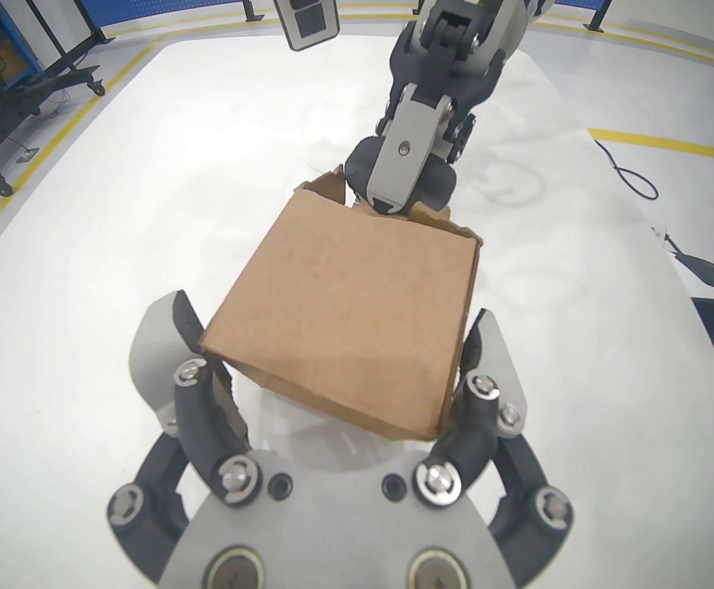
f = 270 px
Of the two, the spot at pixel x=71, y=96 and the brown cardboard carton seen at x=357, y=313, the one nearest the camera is the brown cardboard carton seen at x=357, y=313.
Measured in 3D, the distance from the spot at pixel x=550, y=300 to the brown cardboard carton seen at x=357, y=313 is seven inches.
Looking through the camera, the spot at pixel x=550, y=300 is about seven inches away.
